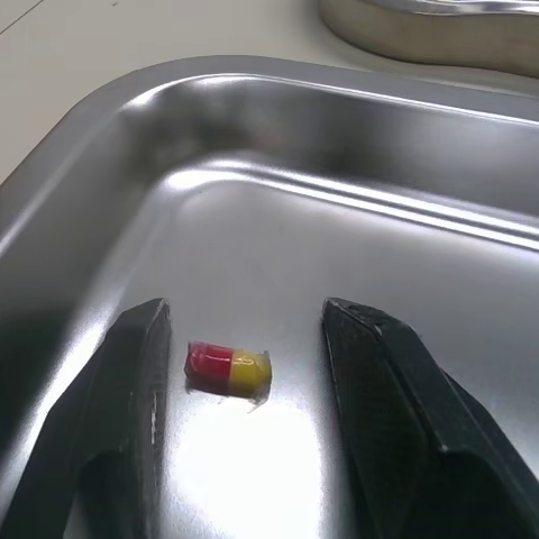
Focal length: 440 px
<question>What's the physical length of the red-yellow capsule at pixel 217,370? Report lengths in millimeters.</question>
<answer>18 mm.</answer>
<question>Can you measure the tray at pixel 239,190 to the red-yellow capsule at pixel 217,370?
(a) 59 mm
(b) 84 mm
(c) 119 mm
(d) 41 mm</question>
<answer>a</answer>
<question>I'd like the distance from the camera to the red-yellow capsule at pixel 217,370.
(a) 47 mm
(b) 24 mm
(c) 91 mm
(d) 12 mm</question>
<answer>c</answer>
